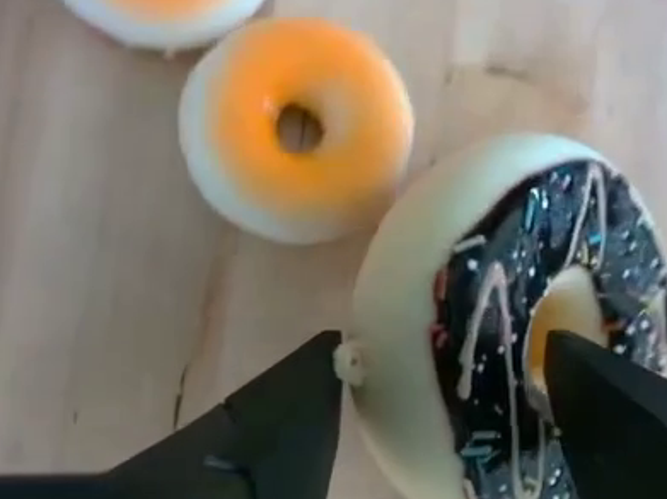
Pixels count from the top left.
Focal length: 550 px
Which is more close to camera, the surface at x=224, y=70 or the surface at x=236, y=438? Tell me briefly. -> The surface at x=236, y=438 is the nearer one.
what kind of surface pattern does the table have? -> light wood grain
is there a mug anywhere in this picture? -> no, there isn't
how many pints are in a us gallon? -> there are 8 pints in a us gallon.
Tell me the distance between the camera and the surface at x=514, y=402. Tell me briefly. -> 10 centimetres or so.
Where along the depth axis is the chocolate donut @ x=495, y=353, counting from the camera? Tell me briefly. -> It's about 10 centimetres away.
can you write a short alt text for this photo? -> a gripper reaches around a large toy-like donut with dark icing, next to smaller orange and white ones on a wooden surface.
